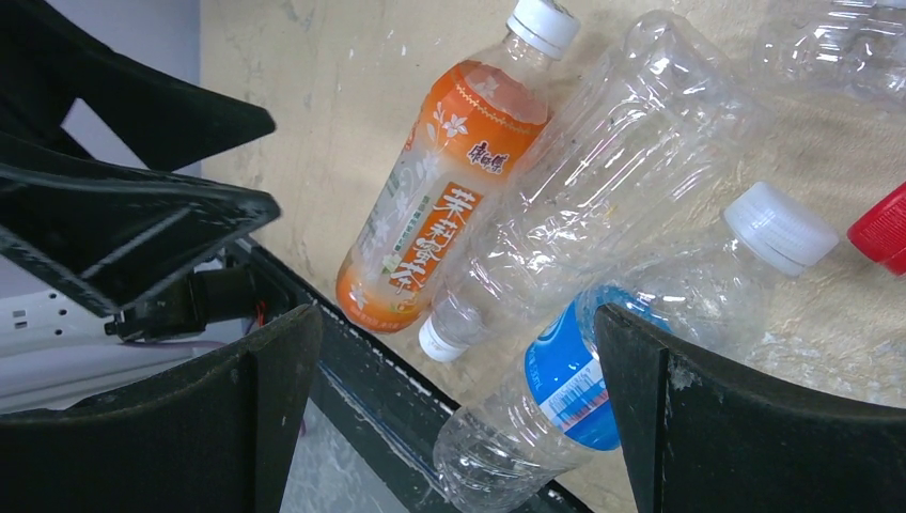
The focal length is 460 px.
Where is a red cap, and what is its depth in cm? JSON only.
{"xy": [876, 234], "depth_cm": 12.8}
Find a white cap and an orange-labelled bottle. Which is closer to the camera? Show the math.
White cap: at (781, 230), depth ≈ 14.4 cm
Orange-labelled bottle: at (485, 112), depth ≈ 21.1 cm
Compare the depths: 14.4 < 21.1
Closer: white cap
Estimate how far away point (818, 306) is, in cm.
17.4
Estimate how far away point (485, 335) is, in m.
0.237
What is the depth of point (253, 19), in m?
0.510
